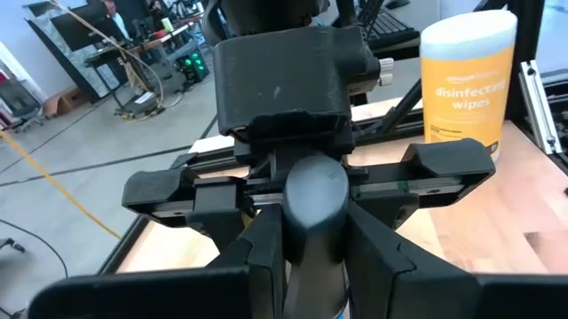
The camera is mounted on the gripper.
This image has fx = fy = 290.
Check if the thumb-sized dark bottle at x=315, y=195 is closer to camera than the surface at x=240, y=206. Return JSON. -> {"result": true}
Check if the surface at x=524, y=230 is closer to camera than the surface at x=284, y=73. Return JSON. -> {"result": false}
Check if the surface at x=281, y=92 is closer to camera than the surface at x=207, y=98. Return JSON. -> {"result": true}
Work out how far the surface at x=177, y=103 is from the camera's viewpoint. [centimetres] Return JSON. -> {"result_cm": 432.5}
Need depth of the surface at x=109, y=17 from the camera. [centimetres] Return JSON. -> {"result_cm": 405.0}
